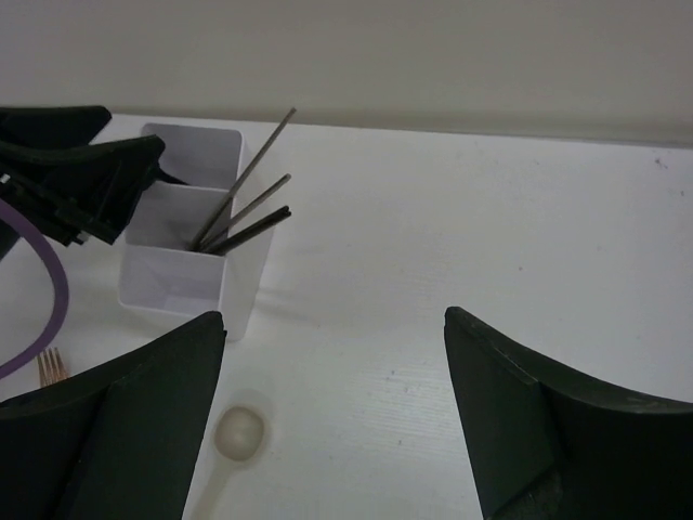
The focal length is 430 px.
Operator: How far is the organizer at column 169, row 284 from me, looking through this camera?
Robot: roughly 41.4 cm
Operator: How far is the copper fork from me, looking through this camera?
Robot: roughly 41.0 cm
Operator: From the jaws, how far left or right is the organizer?
Robot: left: 16.8 cm
Operator: How far do the fingertips need to slide left or right to match up with the copper fork?
Robot: left: 28.2 cm
